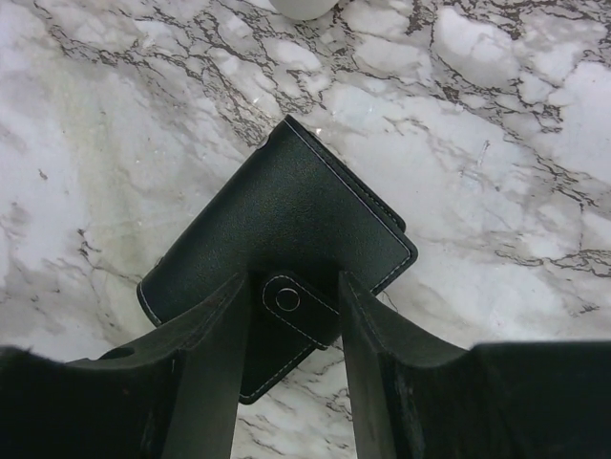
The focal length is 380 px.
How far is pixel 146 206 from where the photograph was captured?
0.179m

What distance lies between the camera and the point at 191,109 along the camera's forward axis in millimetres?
170

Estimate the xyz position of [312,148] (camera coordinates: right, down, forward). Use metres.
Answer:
(0.002, -0.033, 0.148)

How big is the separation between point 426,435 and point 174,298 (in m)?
0.137

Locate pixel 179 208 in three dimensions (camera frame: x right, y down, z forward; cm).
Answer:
(-6.1, -1.1, 17.8)

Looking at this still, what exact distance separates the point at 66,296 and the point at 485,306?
20.6 cm

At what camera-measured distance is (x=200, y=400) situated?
3.06 inches

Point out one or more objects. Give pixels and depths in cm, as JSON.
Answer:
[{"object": "card holder", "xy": [287, 211], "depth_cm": 15.3}]

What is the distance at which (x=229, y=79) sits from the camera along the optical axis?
0.546 ft

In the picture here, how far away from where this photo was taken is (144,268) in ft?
0.605

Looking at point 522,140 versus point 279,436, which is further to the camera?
point 279,436

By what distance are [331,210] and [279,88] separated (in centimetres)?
6.1

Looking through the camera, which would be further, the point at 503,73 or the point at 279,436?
the point at 279,436

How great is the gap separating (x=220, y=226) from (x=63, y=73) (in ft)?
0.353

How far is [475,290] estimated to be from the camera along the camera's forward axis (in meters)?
0.168

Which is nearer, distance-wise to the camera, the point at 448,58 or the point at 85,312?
the point at 448,58

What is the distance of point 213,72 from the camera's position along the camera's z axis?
0.167m

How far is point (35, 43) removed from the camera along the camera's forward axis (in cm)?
17.4
